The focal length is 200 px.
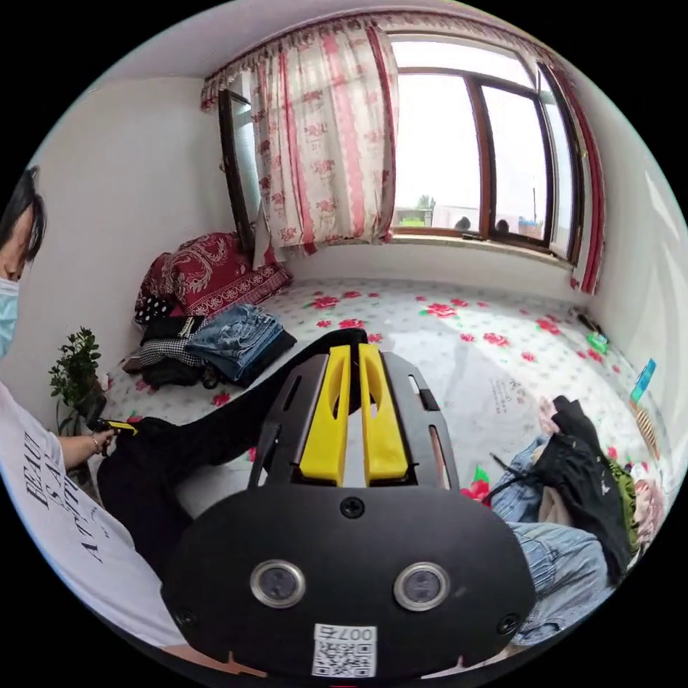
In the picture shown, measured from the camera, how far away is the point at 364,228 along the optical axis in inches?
76.62

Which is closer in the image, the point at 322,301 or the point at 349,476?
the point at 349,476

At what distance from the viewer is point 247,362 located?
97.6cm

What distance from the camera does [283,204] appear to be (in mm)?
1828

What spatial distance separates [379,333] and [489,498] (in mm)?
1114

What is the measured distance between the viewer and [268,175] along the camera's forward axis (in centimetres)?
161.0

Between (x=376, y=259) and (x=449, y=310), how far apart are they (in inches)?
37.70

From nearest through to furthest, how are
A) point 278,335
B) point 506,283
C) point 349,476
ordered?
point 349,476 → point 278,335 → point 506,283

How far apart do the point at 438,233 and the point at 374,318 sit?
4.279 feet

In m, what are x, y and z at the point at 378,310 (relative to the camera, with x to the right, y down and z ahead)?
(0.282, -0.278, 1.668)

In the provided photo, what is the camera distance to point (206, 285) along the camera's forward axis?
1.581m

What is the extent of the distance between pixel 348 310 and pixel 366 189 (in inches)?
49.58

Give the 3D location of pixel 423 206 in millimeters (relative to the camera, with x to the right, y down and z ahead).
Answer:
(859, -1512, 1858)

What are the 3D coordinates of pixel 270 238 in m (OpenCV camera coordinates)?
(-0.827, -1.176, 2.034)

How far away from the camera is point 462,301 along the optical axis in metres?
1.707

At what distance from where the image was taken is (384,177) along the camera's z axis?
160.7 cm

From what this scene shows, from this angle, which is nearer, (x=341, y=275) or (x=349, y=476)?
(x=349, y=476)

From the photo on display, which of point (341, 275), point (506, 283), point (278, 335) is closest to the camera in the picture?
point (278, 335)

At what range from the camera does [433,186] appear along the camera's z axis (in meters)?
1.684

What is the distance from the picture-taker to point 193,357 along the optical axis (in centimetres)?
103.0

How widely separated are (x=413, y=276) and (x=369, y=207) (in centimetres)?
85.4

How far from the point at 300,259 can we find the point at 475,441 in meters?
2.418

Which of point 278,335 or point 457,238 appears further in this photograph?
point 457,238
